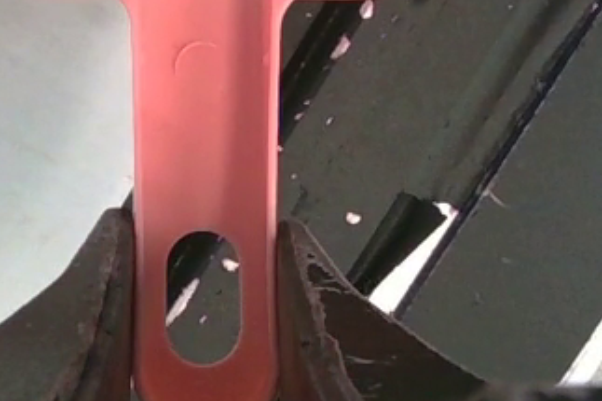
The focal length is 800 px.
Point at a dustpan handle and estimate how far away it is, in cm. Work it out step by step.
Position in the image: (204, 25)
Edge pixels: (135, 215), (274, 215)
Apparent size = 274 - 135 = 139 px
Actual size ≈ 2.4 cm
Depth = focal length * actual size / apparent size = 800 * 2.4 / 139 = 13.8 cm
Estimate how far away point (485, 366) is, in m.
0.248
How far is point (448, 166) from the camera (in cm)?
23.9
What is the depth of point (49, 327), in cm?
9.3
